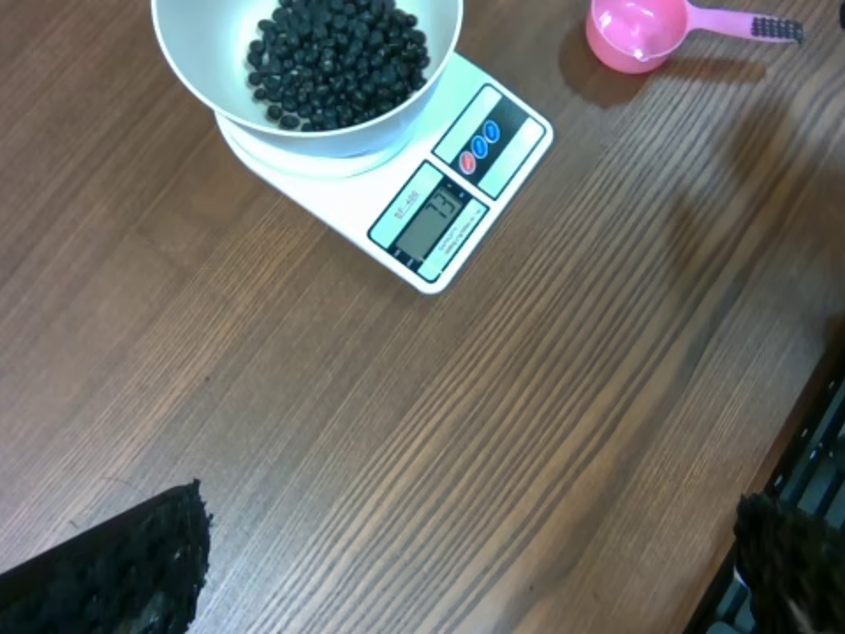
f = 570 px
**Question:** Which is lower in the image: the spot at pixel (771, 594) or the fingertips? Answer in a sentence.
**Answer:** In the image, the spot at pixel (771, 594) appears lower than the fingertips.

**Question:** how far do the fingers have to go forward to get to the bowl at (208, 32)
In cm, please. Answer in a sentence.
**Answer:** In the gripper's forward direction, the gap from the tips to the bowl at (208, 32) measures 30.9 cm.

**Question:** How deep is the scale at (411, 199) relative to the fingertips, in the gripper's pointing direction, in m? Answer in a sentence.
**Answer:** The fingertips would come level with the scale at (411, 199) after a forward move of 0.305 m.

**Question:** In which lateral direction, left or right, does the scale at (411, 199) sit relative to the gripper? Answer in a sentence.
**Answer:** Relative to my fingers, the scale at (411, 199) is on my left.

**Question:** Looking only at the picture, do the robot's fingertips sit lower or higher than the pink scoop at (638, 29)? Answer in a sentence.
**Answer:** The robot's fingertips are lower in the picture.

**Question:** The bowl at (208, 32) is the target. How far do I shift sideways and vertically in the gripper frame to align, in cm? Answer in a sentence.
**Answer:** The in-plane displacement from the gripper axis to the bowl at (208, 32) amounts to 16.6 cm left and 7.7 cm up.

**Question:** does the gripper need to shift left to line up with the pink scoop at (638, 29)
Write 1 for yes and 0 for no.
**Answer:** 0

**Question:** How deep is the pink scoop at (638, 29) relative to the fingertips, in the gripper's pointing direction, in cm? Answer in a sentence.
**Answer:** Counting only the direction the gripper points, the pink scoop at (638, 29) is ahead of the jaw tips by 39.9 cm.

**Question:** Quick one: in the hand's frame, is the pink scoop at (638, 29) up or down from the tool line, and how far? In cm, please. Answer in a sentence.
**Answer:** The gripper's vertical error to the pink scoop at (638, 29), expressed in its own frame, is 8.0 cm up.

